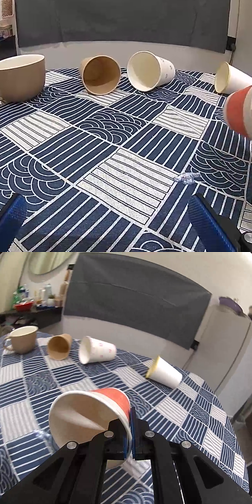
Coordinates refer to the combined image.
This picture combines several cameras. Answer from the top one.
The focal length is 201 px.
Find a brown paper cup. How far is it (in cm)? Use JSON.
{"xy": [100, 75], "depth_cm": 35.8}
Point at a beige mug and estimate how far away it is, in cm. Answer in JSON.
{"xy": [18, 77], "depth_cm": 28.4}
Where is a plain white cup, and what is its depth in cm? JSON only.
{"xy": [233, 81], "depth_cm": 34.9}
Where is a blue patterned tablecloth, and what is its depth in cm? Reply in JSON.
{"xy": [74, 154], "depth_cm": 21.4}
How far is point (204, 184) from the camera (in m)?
0.18
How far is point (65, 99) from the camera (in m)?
0.32
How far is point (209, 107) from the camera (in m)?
0.32
